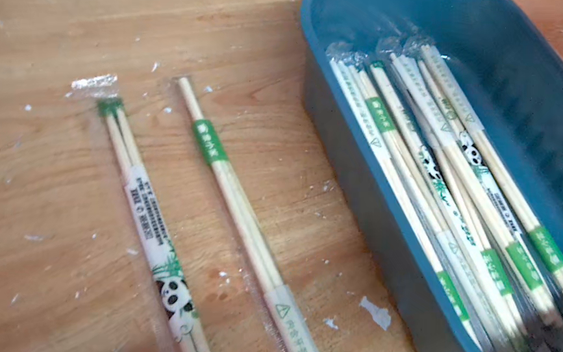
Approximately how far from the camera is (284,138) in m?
0.271

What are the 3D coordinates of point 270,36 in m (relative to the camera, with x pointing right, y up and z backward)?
(-0.004, 0.091, -0.314)

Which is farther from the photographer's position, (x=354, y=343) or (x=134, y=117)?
(x=134, y=117)

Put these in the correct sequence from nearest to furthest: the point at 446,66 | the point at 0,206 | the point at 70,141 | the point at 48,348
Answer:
the point at 48,348, the point at 0,206, the point at 70,141, the point at 446,66

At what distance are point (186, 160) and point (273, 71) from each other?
0.083m

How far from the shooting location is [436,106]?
0.280 m

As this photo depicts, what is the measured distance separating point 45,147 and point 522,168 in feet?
0.920

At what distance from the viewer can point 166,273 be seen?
8.55 inches

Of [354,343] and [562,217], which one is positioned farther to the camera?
[562,217]

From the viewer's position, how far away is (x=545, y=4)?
39.3cm

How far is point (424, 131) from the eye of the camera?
277 mm

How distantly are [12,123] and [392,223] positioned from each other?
19.3 cm

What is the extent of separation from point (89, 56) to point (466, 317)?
25.0cm

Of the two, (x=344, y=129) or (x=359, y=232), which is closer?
(x=344, y=129)

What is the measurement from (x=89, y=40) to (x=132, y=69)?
0.029 meters

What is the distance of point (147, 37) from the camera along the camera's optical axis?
0.972 ft

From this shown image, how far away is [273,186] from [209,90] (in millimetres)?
71

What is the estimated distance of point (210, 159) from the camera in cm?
24.9

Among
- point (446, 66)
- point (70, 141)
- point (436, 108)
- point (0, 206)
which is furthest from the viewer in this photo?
point (446, 66)

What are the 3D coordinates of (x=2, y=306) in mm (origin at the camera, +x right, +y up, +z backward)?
(-107, -49, -211)

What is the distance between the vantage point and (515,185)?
259 millimetres

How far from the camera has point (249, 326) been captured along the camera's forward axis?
21.4 cm

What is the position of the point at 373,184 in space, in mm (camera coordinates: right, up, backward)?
(42, -4, -192)
